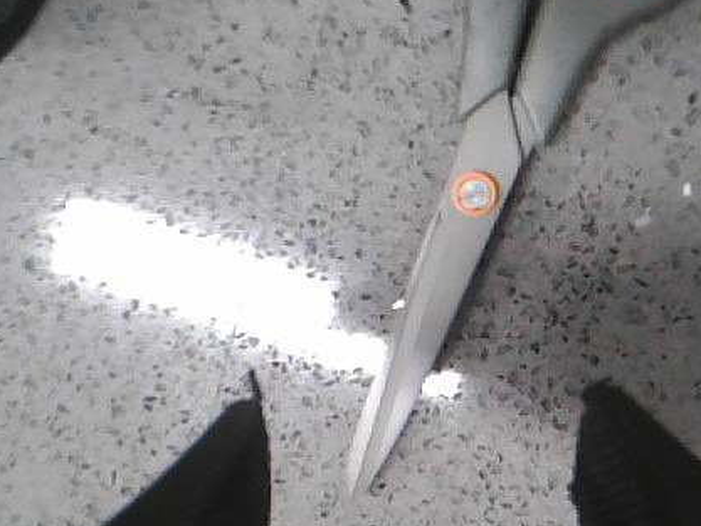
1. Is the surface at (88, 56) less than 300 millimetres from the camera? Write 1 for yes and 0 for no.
1
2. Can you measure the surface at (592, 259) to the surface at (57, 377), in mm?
141
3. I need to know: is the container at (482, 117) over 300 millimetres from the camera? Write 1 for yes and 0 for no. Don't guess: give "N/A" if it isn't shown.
N/A
